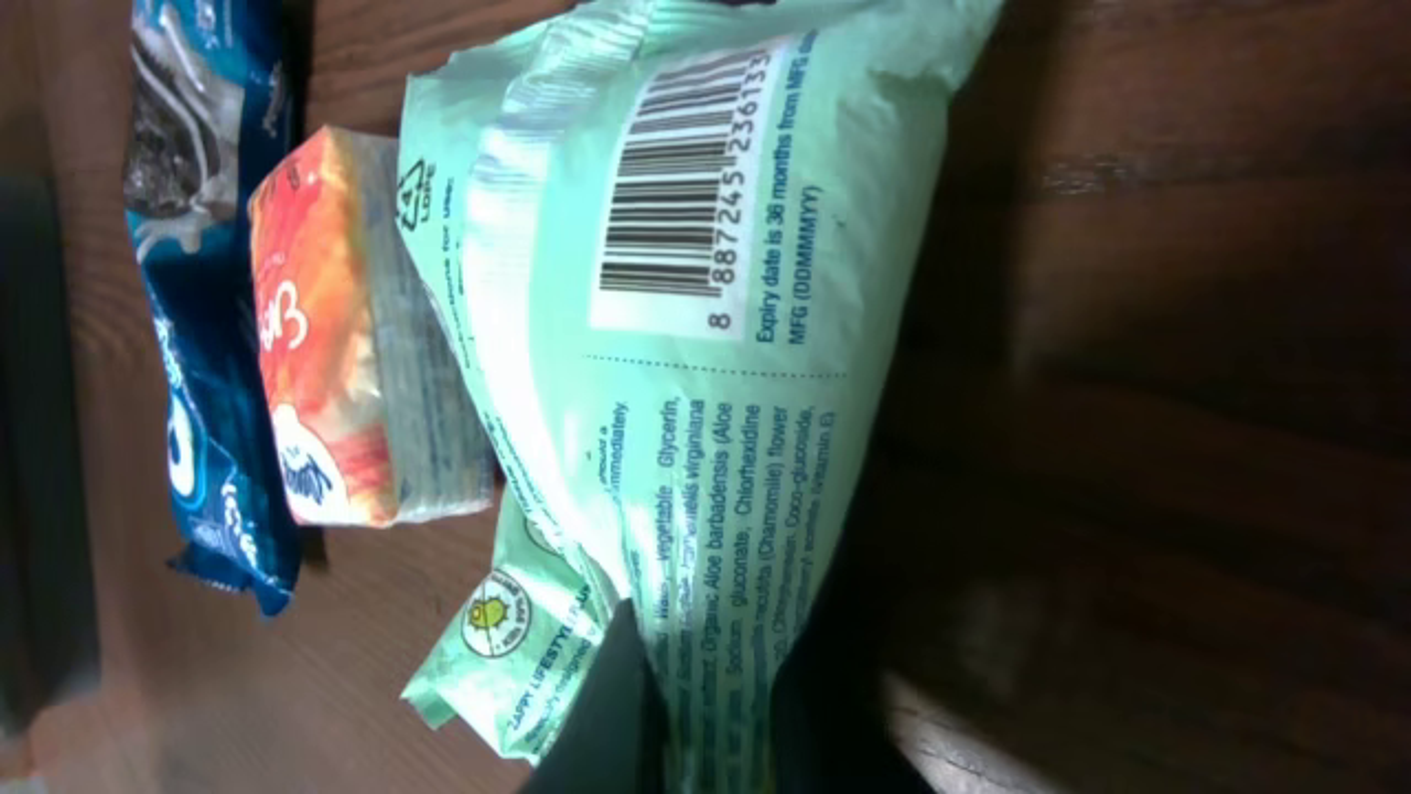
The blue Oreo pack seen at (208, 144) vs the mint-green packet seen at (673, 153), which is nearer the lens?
the mint-green packet
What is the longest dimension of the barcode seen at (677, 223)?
about 0.028 m
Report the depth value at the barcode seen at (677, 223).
about 0.068 m
